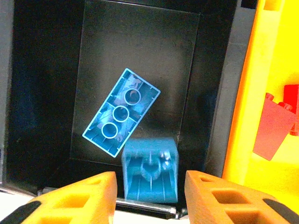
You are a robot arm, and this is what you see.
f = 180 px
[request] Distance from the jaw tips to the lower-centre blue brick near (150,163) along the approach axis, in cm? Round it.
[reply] 3
